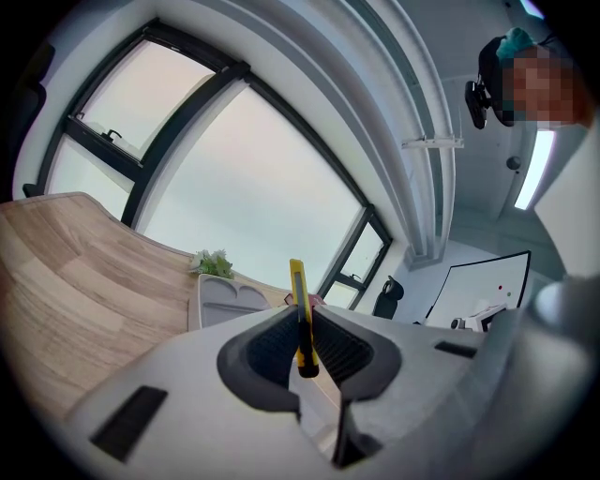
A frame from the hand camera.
Q1. Of the point at <293, 122> and the point at <232, 313>, which has the smaller depth?
A1. The point at <232, 313> is closer to the camera.

Q2. I need to know which of the point at <304, 231> and the point at <402, 255> is farther from the camera.
A2. The point at <402, 255> sits farther back.

Q3. I need to know: is the point at <417, 201> nearer the camera than the point at <255, 285> is? True or false?
A3. False

Q4. How far off is the point at <255, 122> from whoever took this picture?
A4. Its depth is about 28.8 in.

